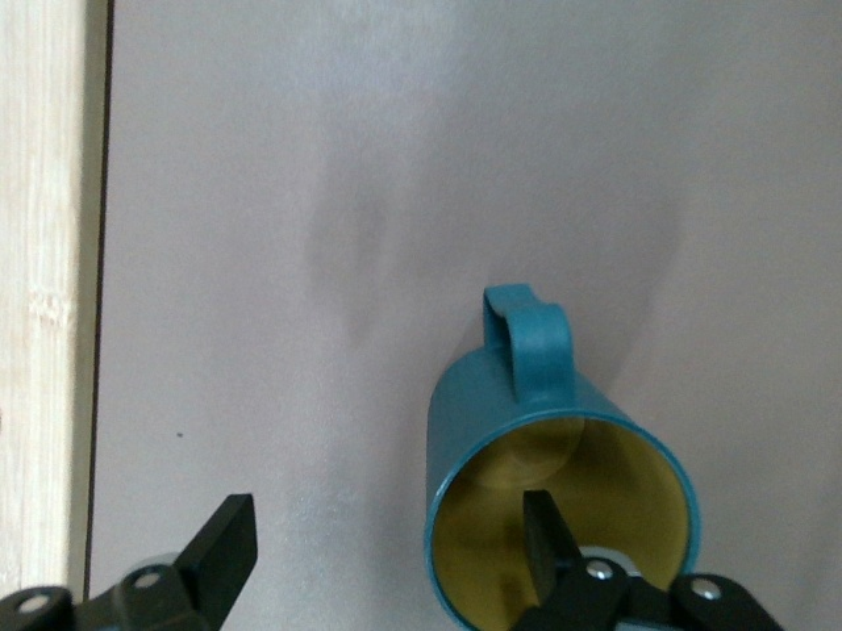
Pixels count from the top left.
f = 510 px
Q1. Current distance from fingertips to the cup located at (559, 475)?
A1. Approximately 3.7 inches.

